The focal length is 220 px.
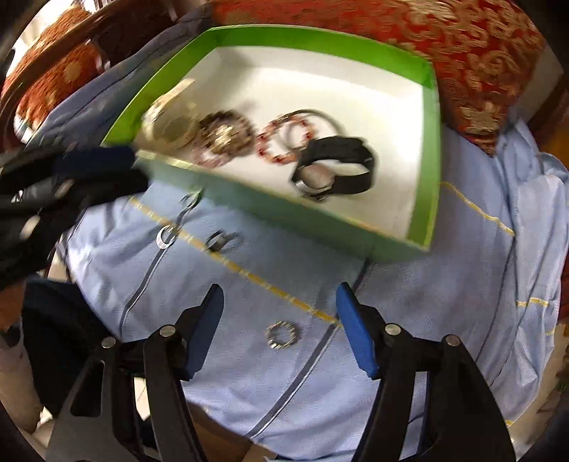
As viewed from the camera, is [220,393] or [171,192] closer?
[220,393]

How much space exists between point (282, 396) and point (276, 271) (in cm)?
12.3

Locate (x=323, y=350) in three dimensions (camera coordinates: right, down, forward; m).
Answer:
(0.036, 0.105, 0.171)

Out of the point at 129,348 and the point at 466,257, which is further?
the point at 466,257

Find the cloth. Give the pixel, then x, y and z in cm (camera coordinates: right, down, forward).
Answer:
[427,320], at (13.7, 8.4, 16.2)

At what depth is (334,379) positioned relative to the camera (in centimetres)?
16.2

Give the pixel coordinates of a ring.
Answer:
(283, 335)

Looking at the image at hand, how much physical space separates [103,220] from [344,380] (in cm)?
34.4

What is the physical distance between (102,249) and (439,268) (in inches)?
15.56

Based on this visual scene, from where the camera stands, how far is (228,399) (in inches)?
6.49

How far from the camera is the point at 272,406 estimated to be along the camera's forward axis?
0.160m

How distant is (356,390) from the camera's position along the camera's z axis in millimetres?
155

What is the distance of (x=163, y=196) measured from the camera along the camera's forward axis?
0.732 feet

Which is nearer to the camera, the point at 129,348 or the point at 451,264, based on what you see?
the point at 129,348

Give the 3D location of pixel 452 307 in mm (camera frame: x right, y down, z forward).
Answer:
(170, 75, 161)

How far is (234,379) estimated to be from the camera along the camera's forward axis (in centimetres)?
17.0

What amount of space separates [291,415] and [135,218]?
274mm

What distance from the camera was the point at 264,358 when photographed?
17.5 cm

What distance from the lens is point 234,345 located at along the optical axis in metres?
0.180
